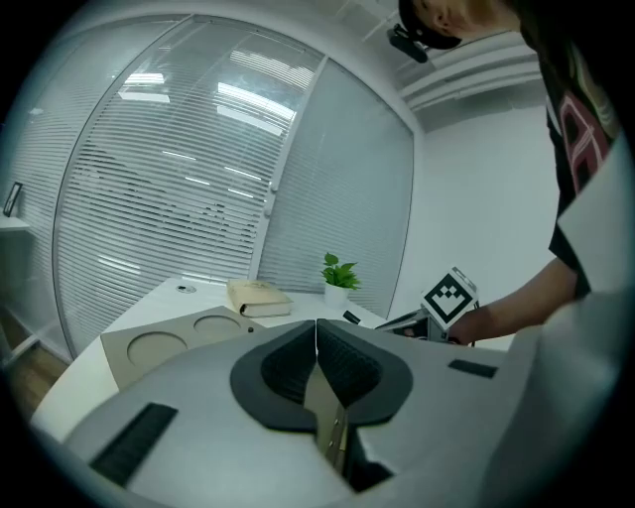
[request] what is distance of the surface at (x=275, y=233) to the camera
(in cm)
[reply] 63.6 centimeters.
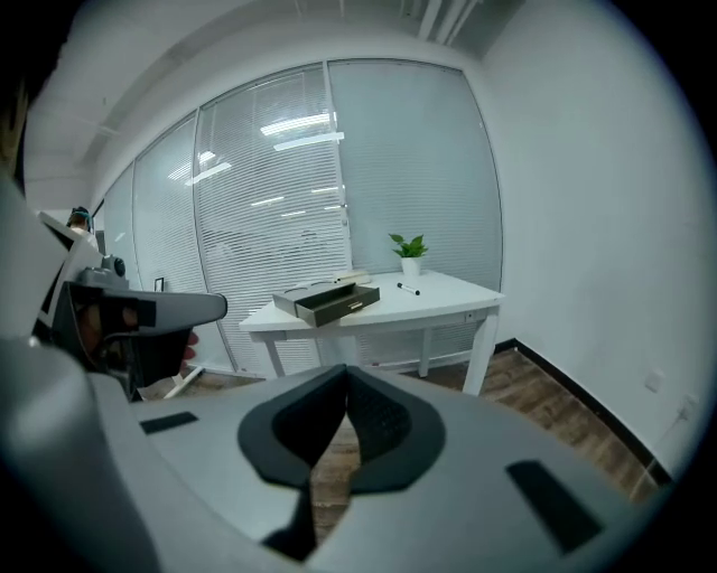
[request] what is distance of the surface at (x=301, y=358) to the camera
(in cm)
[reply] 109.4 centimeters.
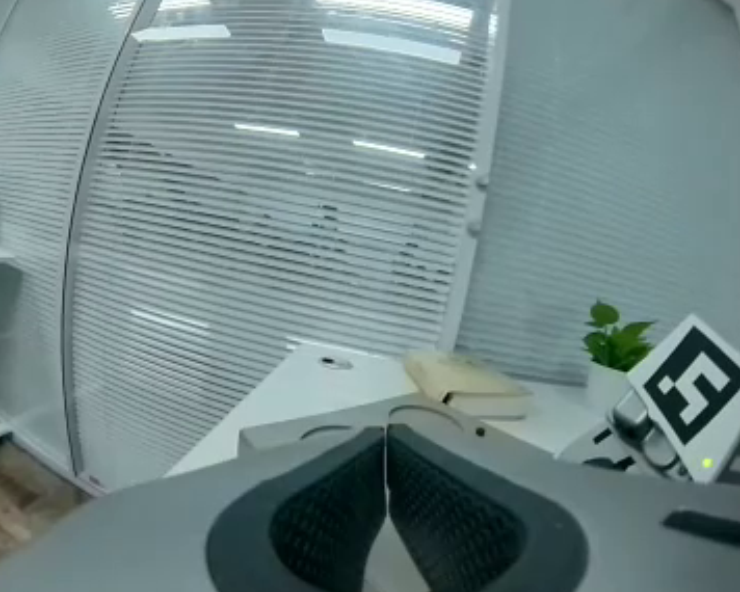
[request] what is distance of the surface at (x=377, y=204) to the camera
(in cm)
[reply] 67.8 centimeters.
